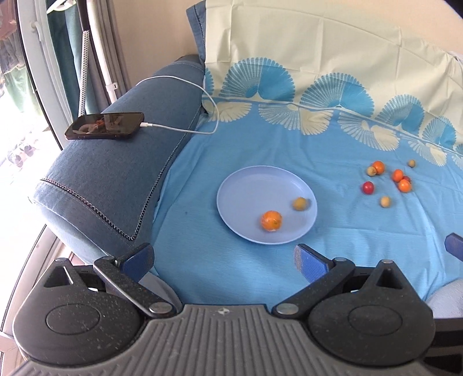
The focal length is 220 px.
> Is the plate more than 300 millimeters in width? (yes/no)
no
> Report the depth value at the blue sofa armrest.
279 millimeters
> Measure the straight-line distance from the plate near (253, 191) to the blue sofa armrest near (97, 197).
301 millimeters
